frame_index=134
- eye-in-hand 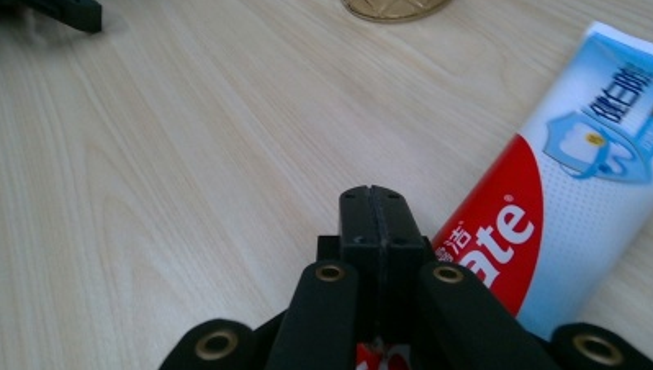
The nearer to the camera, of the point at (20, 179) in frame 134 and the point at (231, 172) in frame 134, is the point at (231, 172) in frame 134.
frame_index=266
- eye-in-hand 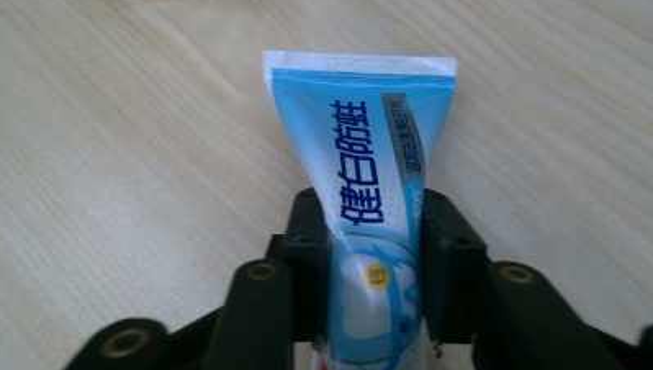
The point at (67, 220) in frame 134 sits 16.7 cm from the camera.
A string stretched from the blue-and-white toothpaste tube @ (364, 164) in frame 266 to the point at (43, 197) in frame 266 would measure 11.2 cm.
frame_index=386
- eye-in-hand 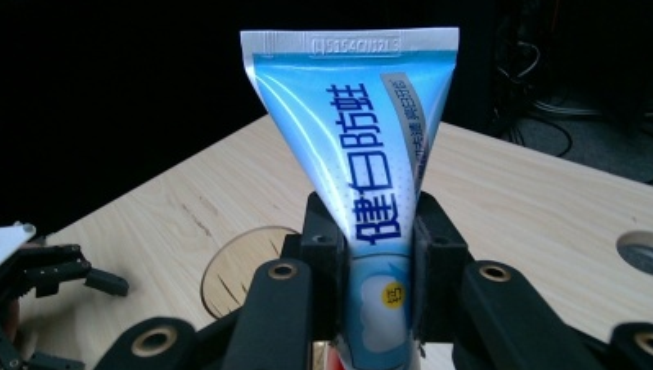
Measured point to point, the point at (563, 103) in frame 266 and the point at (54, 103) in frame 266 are 18.2 cm apart.
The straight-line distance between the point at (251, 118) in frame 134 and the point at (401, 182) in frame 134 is 8.1 cm.
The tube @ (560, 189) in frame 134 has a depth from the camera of 10.8 cm.
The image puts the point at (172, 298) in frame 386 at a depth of 36.1 cm.
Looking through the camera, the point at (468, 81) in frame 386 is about 132.4 cm away.
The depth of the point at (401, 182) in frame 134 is 14.2 cm.
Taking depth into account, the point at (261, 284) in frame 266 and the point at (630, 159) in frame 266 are 13.0 cm apart.
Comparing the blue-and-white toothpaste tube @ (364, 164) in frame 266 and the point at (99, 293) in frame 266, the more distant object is the point at (99, 293) in frame 266.
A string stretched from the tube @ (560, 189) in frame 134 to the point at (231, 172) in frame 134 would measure 12.7 cm.
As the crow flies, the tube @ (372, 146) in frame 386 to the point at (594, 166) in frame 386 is 151.8 cm.
